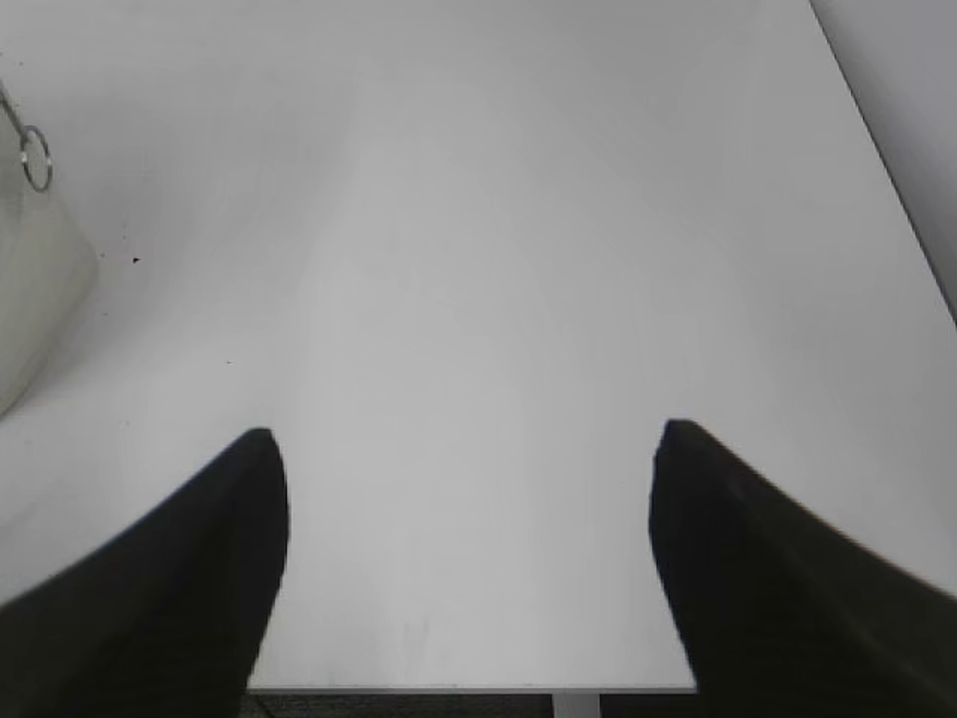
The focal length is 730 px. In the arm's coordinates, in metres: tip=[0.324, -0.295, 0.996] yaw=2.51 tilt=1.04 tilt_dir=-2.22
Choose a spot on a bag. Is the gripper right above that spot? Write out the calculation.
Bag: at (38, 299)
Where the gripper would land: (450, 707)
Error right in the image ~ -0.200 m
Error up in the image ~ 0.172 m
Image right, in the arm's axes = (cos(yaw), sin(yaw)) = (cos(2.51), sin(2.51)) = (-0.807, 0.590)
Image up, in the arm's axes = (-sin(yaw), cos(yaw)) = (-0.590, -0.807)
Move = error right * image right + error up * image up = -0.200 * (-0.807, 0.590) + 0.172 * (-0.590, -0.807) = (0.060, -0.257) m
Target = tip + move = (0.324, -0.295) + (0.060, -0.257) = (0.384, -0.552) m
Distance to move = sqrt(0.060**2 + (-0.257)**2) = 0.264 m
Lined up (within 0.02 m)? 0.264 >= 0.02, so no
